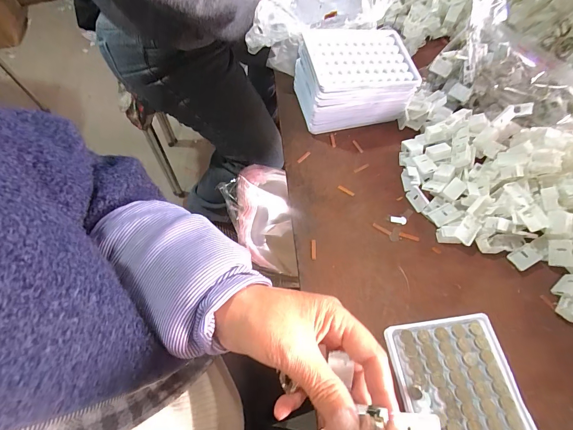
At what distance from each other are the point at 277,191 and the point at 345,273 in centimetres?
60.7

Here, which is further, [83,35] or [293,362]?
[83,35]

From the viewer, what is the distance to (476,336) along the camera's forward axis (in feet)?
0.913

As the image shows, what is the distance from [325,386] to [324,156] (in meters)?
0.275

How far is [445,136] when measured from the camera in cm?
39.0

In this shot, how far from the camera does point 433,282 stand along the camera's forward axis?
323 millimetres

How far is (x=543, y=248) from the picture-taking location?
332 millimetres

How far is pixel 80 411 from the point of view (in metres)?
0.190

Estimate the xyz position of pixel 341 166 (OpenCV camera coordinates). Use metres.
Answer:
(0.071, -0.063, 0.398)

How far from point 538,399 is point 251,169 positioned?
70.7 centimetres

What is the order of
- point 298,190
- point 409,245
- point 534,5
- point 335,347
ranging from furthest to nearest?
point 534,5, point 298,190, point 409,245, point 335,347

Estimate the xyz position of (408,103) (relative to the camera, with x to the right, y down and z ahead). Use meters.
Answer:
(0.160, -0.146, 0.407)

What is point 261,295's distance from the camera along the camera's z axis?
0.230m

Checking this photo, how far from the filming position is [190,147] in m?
1.414

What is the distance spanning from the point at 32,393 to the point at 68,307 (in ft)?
0.145

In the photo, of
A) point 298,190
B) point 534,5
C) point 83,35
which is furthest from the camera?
point 83,35

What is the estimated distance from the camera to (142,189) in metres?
0.319

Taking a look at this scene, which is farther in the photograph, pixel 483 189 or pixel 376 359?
pixel 483 189

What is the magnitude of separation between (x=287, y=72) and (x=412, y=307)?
36.1 cm

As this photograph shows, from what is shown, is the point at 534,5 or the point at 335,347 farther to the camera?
the point at 534,5

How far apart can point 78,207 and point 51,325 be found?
0.403ft

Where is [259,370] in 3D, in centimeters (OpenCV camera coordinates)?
(-5.2, 29.3, 58.7)

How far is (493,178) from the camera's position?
1.164ft
